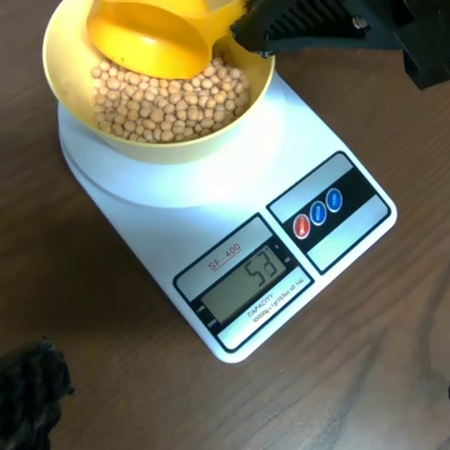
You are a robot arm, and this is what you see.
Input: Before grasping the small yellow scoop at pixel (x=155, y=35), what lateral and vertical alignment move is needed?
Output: Approximately 5.7 cm left and 6.8 cm up.
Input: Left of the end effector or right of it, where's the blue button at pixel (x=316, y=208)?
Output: Right, that's it.
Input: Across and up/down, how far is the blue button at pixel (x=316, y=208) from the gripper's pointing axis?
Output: Aligning the claw with the blue button at pixel (x=316, y=208) in the gripper frame takes 3.4 cm right and 3.3 cm down.
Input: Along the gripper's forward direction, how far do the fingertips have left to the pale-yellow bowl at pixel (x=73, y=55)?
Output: About 17.3 cm, forward only.
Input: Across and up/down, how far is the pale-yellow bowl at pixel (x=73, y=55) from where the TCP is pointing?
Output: Go 10.6 cm left and 5.8 cm up.
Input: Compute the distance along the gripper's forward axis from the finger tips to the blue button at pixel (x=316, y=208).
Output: About 17.1 cm along the axis.
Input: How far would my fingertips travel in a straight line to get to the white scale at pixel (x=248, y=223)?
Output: Something like 16.1 cm.
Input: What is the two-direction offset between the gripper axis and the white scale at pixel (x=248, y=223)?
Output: It's 0.9 cm left and 3.7 cm down in the gripper's frame.
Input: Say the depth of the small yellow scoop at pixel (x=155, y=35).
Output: About 21.4 cm.
